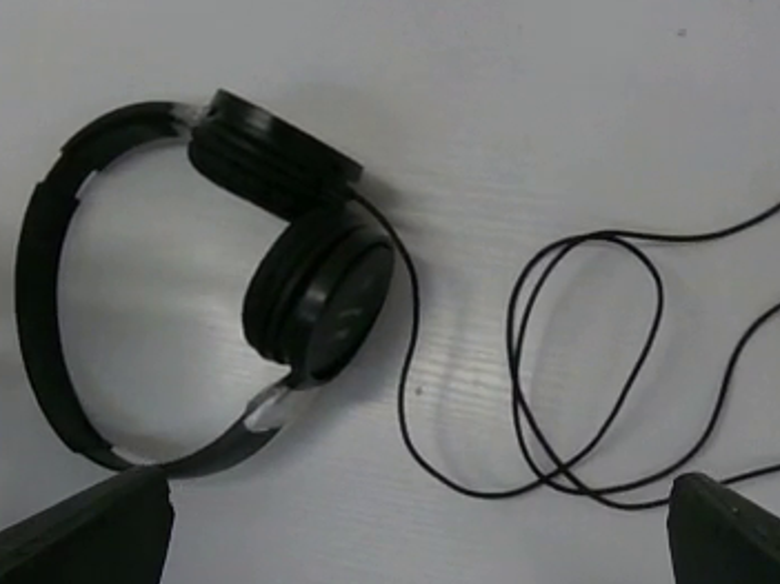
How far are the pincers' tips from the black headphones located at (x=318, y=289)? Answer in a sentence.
The fingertips are 0.178 m from the black headphones located at (x=318, y=289).
